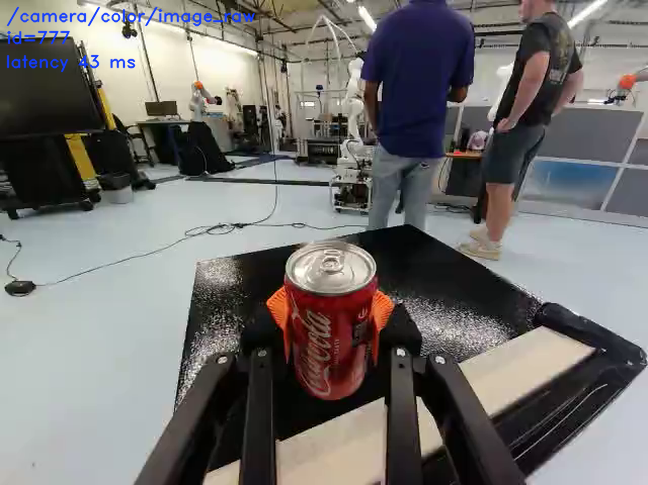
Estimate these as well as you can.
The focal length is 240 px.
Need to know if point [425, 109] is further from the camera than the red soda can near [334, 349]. yep
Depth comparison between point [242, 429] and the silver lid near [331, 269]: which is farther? point [242, 429]
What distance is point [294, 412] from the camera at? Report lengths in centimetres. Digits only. 22.3
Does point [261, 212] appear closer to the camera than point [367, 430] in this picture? nope
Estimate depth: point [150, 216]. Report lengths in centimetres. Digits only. 284.2
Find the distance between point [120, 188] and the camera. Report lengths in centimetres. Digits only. 315.1
